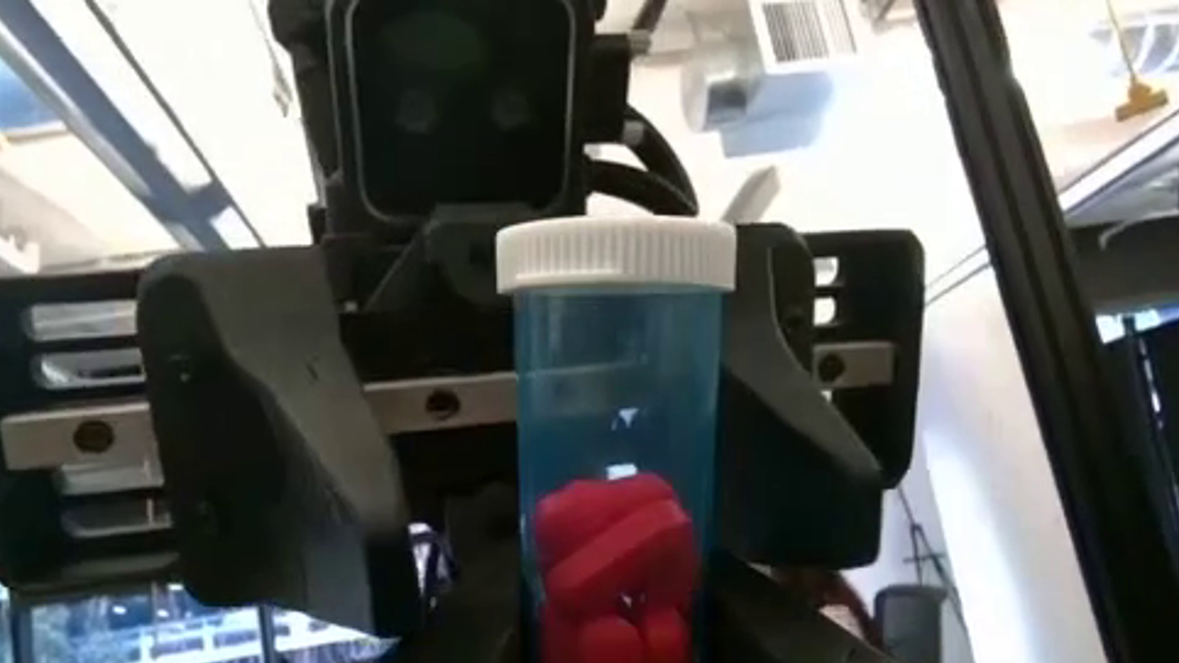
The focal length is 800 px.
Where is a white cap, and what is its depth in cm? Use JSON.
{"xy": [573, 253], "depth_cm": 8.3}
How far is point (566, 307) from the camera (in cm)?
8.4
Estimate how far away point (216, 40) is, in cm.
222.7
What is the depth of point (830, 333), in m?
0.165
